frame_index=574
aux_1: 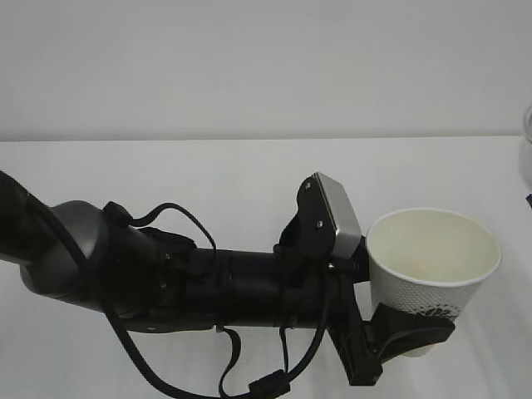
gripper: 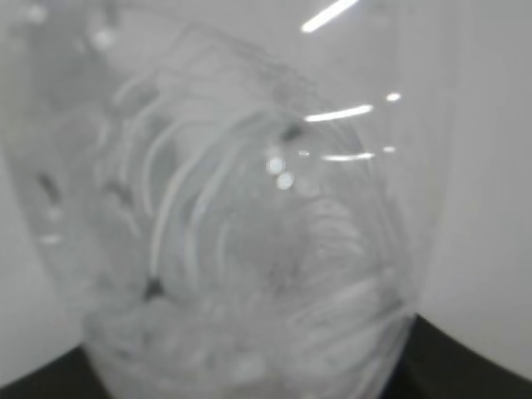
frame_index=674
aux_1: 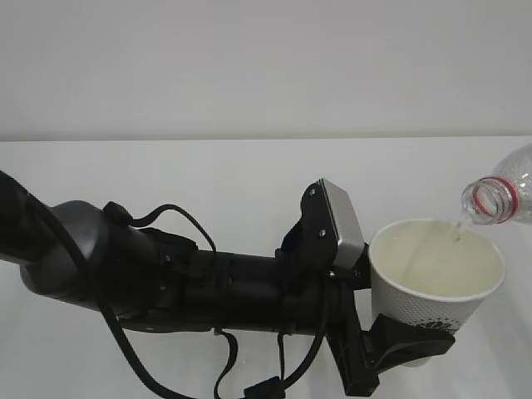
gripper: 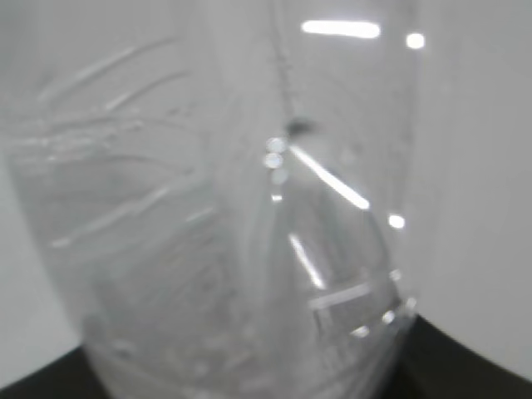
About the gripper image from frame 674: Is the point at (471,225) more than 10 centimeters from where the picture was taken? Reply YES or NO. YES
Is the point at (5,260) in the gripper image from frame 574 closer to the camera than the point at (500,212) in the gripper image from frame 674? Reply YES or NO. YES
